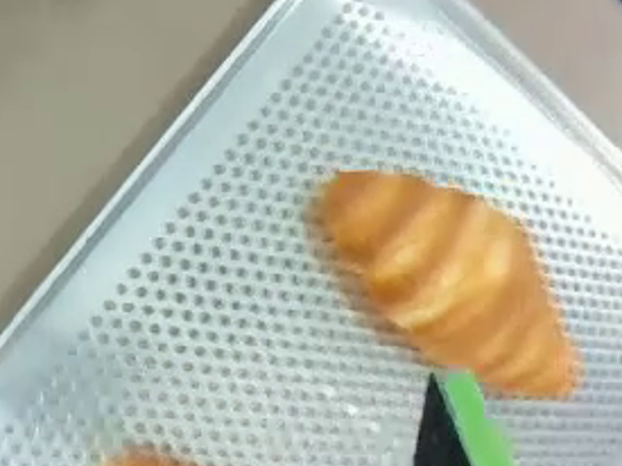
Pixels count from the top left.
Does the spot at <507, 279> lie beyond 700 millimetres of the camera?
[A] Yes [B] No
[B]
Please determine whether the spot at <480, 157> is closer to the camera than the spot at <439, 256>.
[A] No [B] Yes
[A]
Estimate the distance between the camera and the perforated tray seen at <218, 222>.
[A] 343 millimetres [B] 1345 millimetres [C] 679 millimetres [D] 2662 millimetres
[A]
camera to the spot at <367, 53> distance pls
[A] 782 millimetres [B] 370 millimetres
[B]
